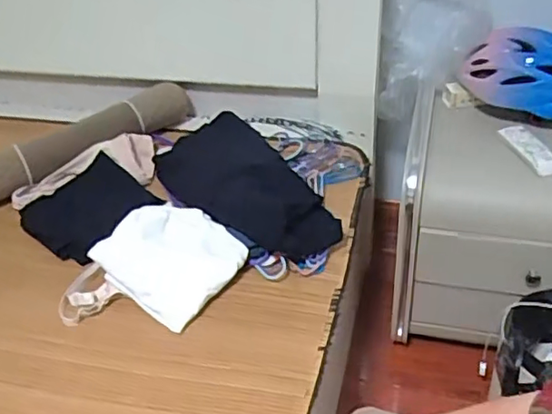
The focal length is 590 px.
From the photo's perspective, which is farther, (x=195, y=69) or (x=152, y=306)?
(x=195, y=69)

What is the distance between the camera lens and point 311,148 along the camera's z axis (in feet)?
3.682

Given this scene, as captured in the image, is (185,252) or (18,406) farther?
(185,252)

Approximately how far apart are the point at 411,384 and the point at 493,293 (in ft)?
0.824

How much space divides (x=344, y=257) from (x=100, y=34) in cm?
85.9

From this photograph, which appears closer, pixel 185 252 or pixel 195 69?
pixel 185 252

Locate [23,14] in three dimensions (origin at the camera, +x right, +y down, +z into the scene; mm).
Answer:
(-597, -455, 1392)

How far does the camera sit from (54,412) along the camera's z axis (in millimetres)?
779

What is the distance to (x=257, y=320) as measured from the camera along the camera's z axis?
0.866 m

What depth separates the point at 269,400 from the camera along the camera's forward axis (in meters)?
0.743

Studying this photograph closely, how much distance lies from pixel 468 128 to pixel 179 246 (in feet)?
2.224

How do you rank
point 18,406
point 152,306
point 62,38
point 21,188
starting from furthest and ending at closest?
point 62,38, point 21,188, point 152,306, point 18,406

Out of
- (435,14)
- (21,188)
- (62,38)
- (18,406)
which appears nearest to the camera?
(18,406)

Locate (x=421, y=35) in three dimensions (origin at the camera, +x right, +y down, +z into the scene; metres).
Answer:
(0.328, -0.385, 1.325)

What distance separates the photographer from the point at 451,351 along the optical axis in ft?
4.099

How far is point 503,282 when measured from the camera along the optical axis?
1077 mm

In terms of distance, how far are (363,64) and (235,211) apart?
1.336 ft

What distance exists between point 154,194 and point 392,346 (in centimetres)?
60.2

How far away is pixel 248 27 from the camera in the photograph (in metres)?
1.311

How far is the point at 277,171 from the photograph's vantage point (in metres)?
1.000

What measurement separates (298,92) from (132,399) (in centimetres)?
71.5

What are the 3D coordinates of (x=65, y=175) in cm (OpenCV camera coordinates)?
(-41.5, -6.2, 116.4)

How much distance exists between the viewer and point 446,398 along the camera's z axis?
45.59 inches
